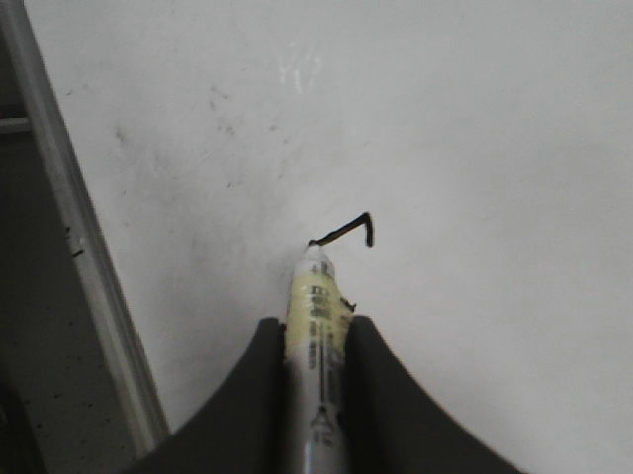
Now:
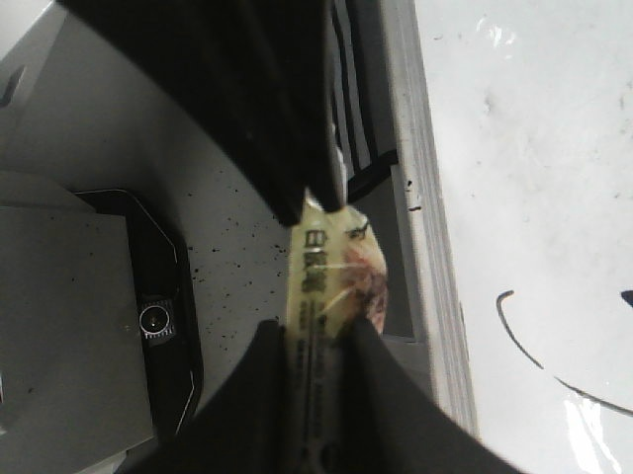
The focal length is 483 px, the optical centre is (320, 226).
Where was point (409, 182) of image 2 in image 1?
[68, 229]
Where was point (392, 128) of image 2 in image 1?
[47, 184]
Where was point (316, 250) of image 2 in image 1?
moved
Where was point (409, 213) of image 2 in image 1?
[74, 259]
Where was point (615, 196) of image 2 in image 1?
[228, 185]
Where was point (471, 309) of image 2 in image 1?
[148, 336]
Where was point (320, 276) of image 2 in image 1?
moved
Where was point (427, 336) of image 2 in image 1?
[113, 380]
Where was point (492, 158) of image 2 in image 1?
[133, 184]
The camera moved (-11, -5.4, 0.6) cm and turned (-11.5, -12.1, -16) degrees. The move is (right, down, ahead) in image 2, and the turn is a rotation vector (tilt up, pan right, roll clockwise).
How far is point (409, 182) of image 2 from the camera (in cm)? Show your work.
Same point in image 1: (68, 229)
Lens distortion: small
Corrected for the turn = (68, 229) rotated by (11.5, 12.1, 16) degrees = (201, 82)
Parallax in x = 201 - 409 = -208 px
Pixels from centre = 201 - 320 = -119 px
Depth = (focal length * move right - pixels from centre * move ahead) / parallax = (483 * (-11) - (-119) * 0.6) / (-208) = (-5313 - (-71.4)) / (-208) = -5241.6 / (-208) = 25.2 cm
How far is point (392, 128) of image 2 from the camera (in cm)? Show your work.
Same point in image 1: (47, 184)
Lens distortion: small
Corrected for the turn = (47, 184) rotated by (11.5, 12.1, 16) degrees = (192, 34)
Parallax in x = 192 - 392 = -200 px
Pixels from centre = 192 - 320 = -128 px
Depth = (focal length * move right - pixels from centre * move ahead) / parallax = (483 * (-11) - (-128) * 0.6) / (-200) = (-5313 - (-76.8)) / (-200) = -5236.2 / (-200) = 26.2 cm
